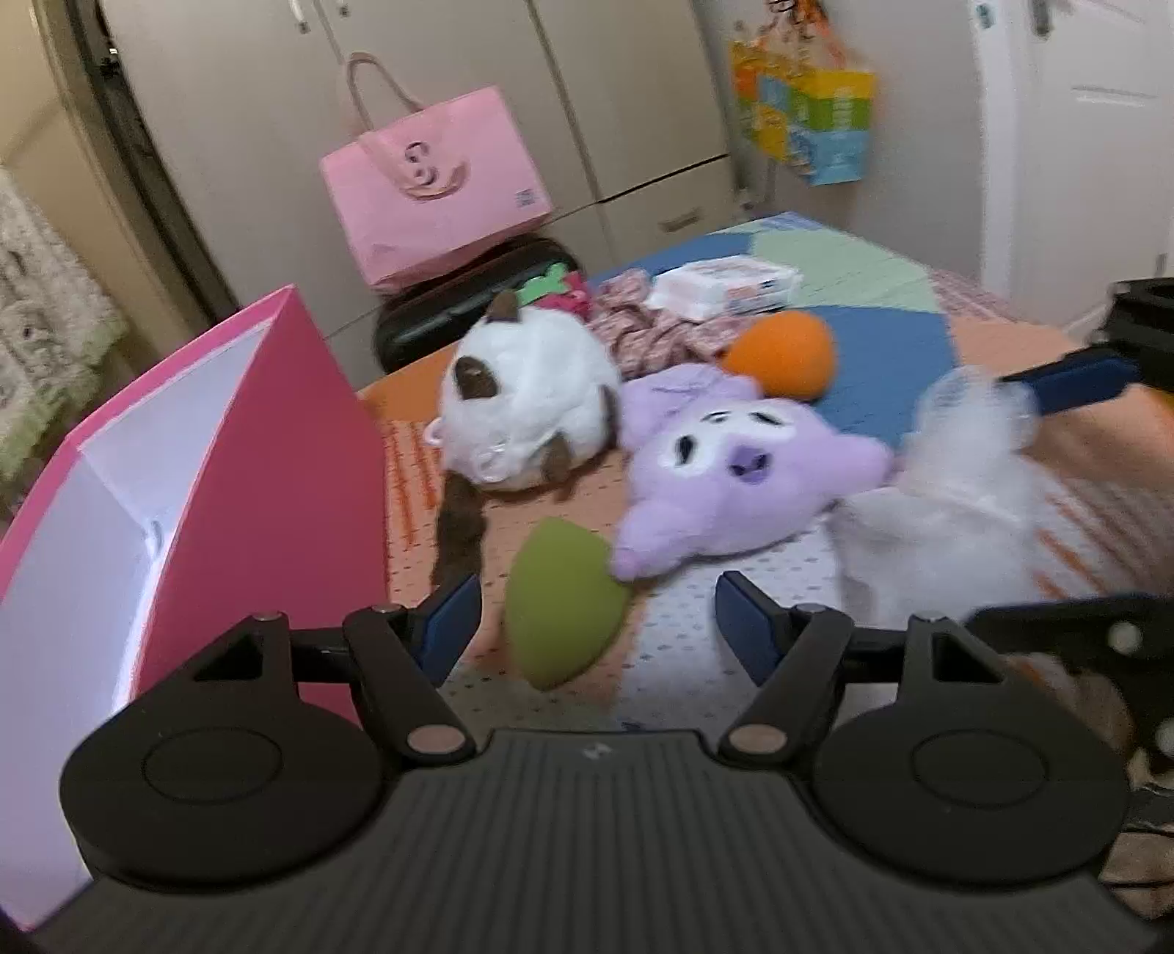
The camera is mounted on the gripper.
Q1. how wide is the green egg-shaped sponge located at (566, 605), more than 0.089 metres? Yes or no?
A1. no

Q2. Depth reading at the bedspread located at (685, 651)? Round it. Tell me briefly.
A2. 0.17 metres.

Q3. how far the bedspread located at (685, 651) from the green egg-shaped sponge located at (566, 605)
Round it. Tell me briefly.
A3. Roughly 0.04 metres in a straight line.

